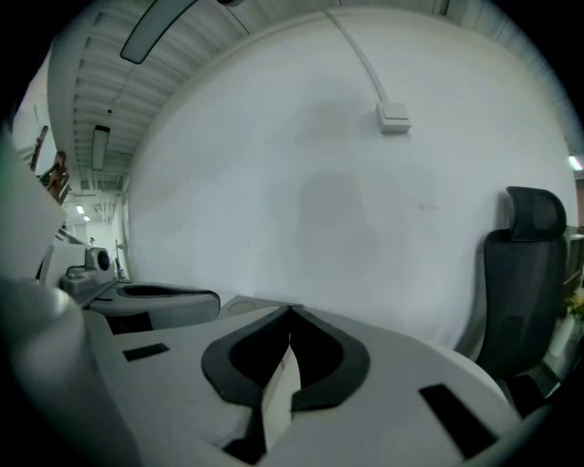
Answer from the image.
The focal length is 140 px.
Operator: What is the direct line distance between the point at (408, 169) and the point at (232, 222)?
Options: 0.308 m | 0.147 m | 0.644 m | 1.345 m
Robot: 0.644 m
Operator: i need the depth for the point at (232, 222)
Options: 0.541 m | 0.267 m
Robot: 0.541 m
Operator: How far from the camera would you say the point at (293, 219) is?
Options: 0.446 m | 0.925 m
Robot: 0.446 m
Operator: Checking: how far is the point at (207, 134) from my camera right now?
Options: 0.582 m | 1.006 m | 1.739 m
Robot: 0.582 m
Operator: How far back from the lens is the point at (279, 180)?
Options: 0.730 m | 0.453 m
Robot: 0.453 m
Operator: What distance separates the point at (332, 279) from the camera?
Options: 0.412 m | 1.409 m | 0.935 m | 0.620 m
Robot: 0.412 m
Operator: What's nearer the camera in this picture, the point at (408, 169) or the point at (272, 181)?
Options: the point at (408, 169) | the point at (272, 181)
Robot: the point at (408, 169)
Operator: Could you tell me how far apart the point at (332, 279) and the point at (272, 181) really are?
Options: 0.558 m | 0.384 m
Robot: 0.384 m
